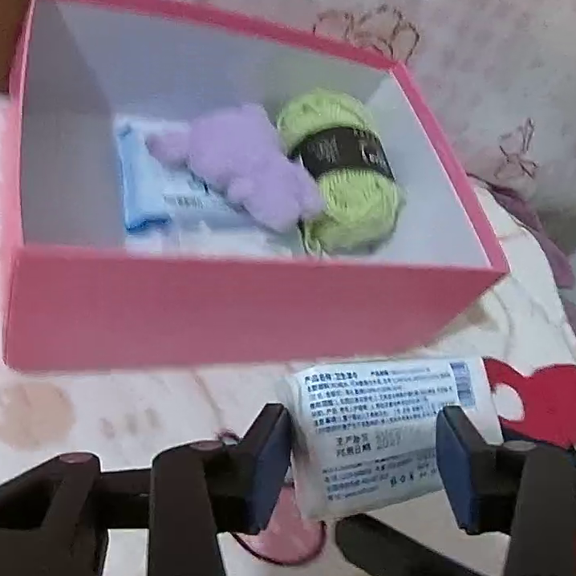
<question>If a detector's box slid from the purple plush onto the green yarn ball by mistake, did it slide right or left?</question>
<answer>right</answer>
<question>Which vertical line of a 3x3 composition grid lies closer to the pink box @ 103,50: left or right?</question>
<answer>left</answer>
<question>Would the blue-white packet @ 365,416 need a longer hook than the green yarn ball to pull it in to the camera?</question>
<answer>no</answer>
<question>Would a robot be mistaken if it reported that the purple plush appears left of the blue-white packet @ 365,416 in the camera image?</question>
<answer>no</answer>
